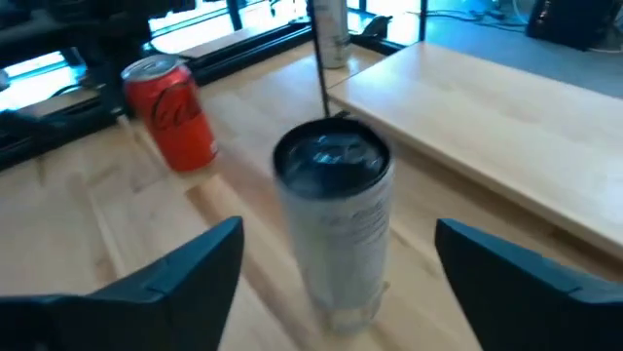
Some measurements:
<question>From the tips of the fingers, how far is it to the can at 159,82?
1: 27.7 centimeters
2: 61.0 centimeters
3: 12.6 centimeters</question>
<answer>1</answer>
<question>From the tips of the fingers, how far is it to the canned beverage at 332,156?
1: 7.2 centimeters
2: 13.2 centimeters
3: 3.9 centimeters</question>
<answer>3</answer>
